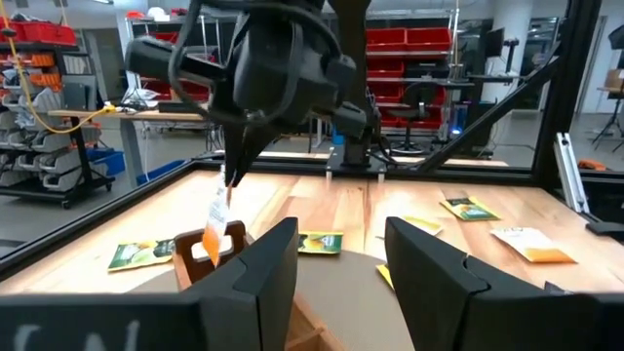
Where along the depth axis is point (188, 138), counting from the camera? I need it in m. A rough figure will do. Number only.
4.1

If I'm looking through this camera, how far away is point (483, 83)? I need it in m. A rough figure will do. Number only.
3.3

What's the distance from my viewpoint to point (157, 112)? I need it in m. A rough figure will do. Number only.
2.1

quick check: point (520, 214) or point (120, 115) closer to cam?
point (520, 214)

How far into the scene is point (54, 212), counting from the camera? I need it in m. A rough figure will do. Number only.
2.4

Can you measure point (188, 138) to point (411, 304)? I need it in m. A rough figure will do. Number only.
4.4

